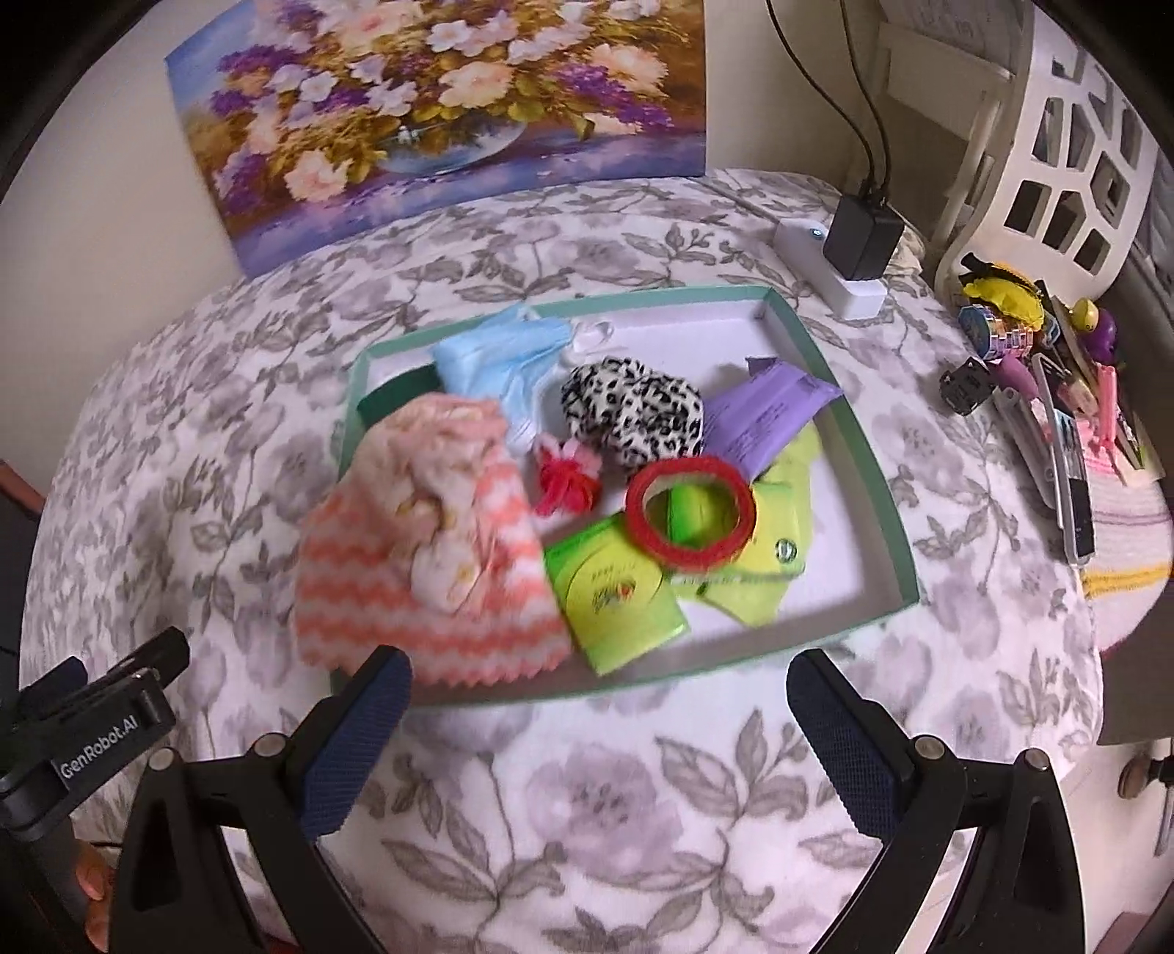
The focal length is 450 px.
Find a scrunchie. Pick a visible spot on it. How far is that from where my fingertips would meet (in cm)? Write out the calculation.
Where the fingertips would meet: at (598, 641), depth: about 12.9 cm
Scrunchie: at (629, 409), depth: about 19.8 cm
Forward = object depth - fingertip depth = 19.8 - 12.9 = 6.9 cm
Right of the fingertips: about 1.5 cm
Down from the fingertips: about -8.5 cm
Straight-line distance = sqrt(forward^2 + right^2 + down^2) = sqrt(6.9^2 + 1.5^2 + (-8.5)^2) = 11.1 cm
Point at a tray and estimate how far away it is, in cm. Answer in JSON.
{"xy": [698, 336], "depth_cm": 28.2}
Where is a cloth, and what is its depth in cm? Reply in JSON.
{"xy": [422, 555], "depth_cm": 15.9}
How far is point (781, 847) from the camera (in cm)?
15.6
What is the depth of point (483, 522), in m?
0.184
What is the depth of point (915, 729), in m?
0.174
